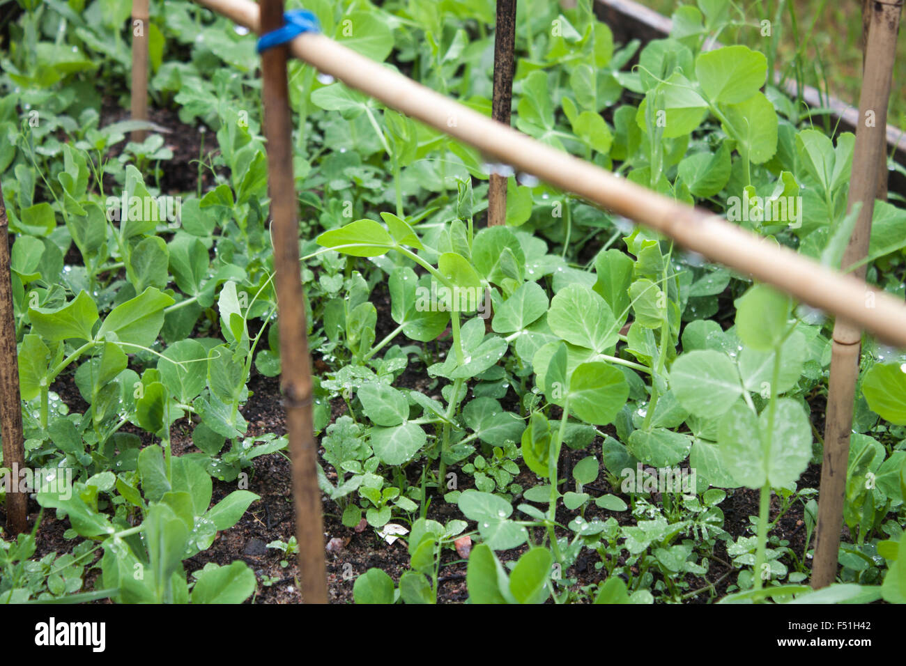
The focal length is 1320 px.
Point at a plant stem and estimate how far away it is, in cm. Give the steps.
Pixel: (553, 479)
Opposite edges: (555, 557), (567, 396)
Span in pixels = sqrt((567 - 555)^2 + (557 - 396)^2) = 161 px
Actual span: about 9.7 cm
Depth = focal length * actual span / span in pixels = 1320 * 9.7 / 161 = 79.5 cm
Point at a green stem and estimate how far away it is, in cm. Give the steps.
Pixel: (767, 483)
Opposite edges: (757, 588), (780, 343)
Span in pixels = sqrt((780 - 757)^2 + (588 - 343)^2) = 246 px
Actual span: about 13.3 cm
Depth = focal length * actual span / span in pixels = 1320 * 13.3 / 246 = 71.4 cm
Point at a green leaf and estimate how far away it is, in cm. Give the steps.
Pixel: (754, 442)
Opposite edges: (720, 451), (811, 437)
Span in pixels = sqrt((811 - 720)^2 + (451 - 437)^2) = 92 px
Actual span: about 4.9 cm
Depth = focal length * actual span / span in pixels = 1320 * 4.9 / 92 = 70.3 cm
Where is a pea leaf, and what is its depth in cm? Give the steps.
Pixel: (358, 239)
Opposite edges: (316, 238), (395, 242)
Span in pixels = sqrt((395 - 316)^2 + (242 - 238)^2) = 79 px
Actual span: about 5.4 cm
Depth = focal length * actual span / span in pixels = 1320 * 5.4 / 79 = 90.2 cm
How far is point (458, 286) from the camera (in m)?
0.887
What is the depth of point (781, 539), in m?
0.847
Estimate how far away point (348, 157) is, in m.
1.162
